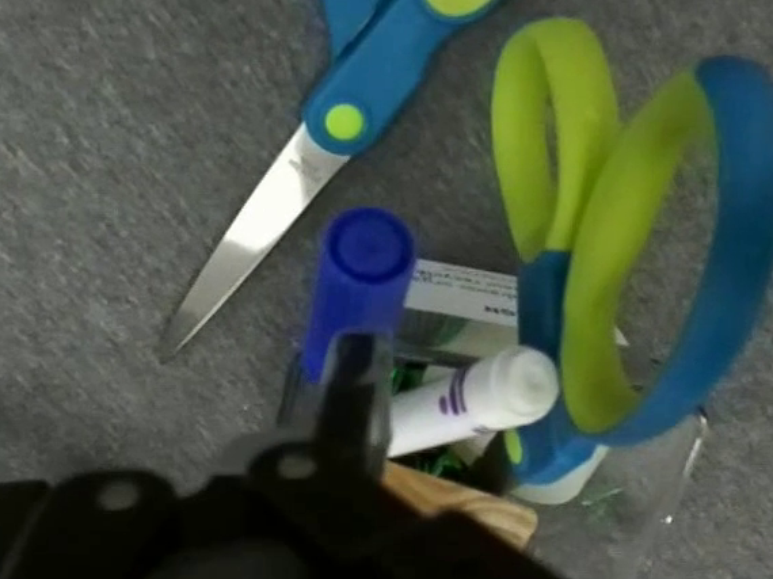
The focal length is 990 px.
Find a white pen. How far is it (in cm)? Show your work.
Location: (472, 407)
Edges: (460, 369), (478, 437)
Span in pixels = √((478 − 460)² + (437 − 369)²) = 70 px
True span ≈ 1.5 cm
Distance = focal length × true span / span in pixels = 990 × 1.5 / 70 = 21.2 cm
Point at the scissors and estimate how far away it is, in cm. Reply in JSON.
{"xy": [596, 304], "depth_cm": 18.1}
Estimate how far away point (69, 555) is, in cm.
9.7
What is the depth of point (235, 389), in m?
0.310
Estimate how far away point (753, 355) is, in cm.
33.2
